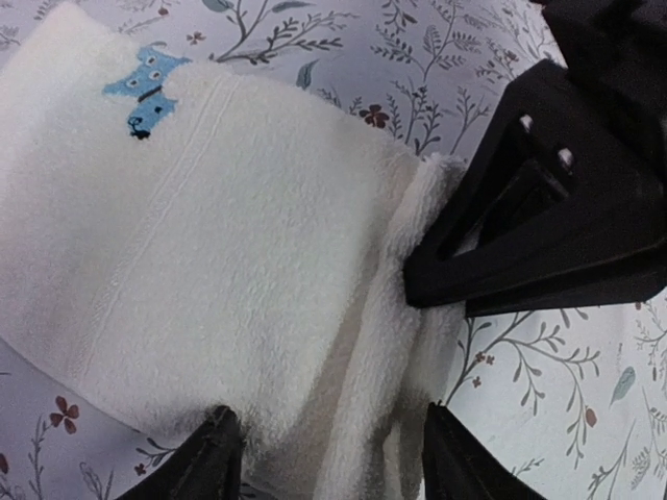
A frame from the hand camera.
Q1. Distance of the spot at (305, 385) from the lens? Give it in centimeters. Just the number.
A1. 10.2

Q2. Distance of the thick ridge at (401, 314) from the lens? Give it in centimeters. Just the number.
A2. 11.2

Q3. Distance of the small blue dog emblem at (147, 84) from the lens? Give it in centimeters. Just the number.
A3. 12.4

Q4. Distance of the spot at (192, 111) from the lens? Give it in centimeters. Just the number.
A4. 12.4

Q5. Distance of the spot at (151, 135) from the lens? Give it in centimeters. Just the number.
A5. 11.8

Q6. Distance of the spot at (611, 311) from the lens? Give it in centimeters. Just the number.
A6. 14.5

